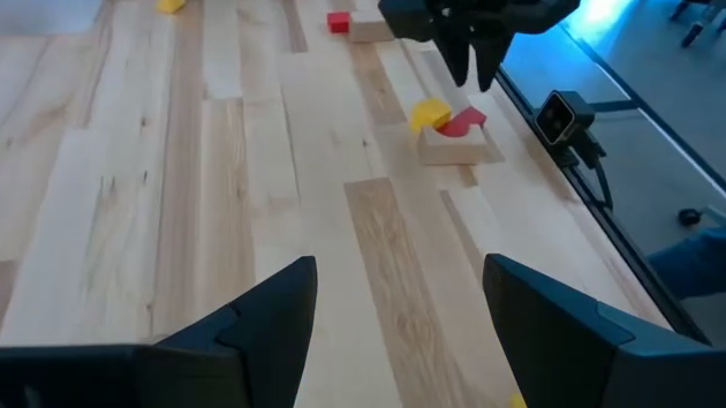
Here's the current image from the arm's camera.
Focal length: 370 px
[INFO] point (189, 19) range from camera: 0.518 m
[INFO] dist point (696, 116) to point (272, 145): 2.443 m
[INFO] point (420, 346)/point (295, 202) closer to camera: point (420, 346)
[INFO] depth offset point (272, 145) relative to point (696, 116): -1.551 m
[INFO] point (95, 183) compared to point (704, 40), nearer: point (95, 183)
